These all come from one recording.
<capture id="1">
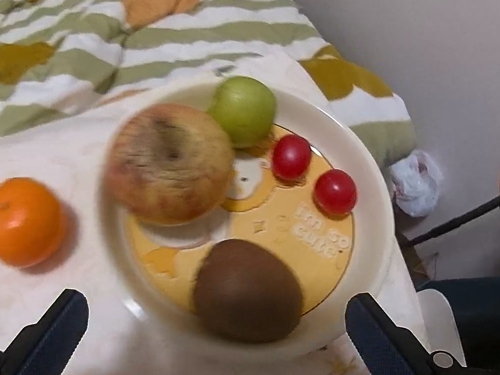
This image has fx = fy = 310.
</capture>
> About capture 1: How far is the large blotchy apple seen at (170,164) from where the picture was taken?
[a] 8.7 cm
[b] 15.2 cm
b
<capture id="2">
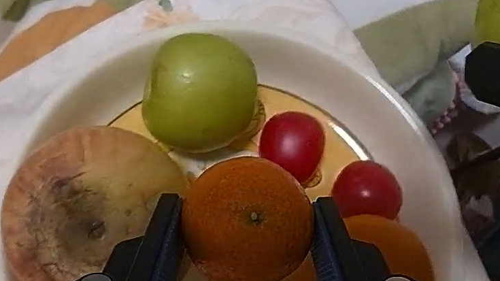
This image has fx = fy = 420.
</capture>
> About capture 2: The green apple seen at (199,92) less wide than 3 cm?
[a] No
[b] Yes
a
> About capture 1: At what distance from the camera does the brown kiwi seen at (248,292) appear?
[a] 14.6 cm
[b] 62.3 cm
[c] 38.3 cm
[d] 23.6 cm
a
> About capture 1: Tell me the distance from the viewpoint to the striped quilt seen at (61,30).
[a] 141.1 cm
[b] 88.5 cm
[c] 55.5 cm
c
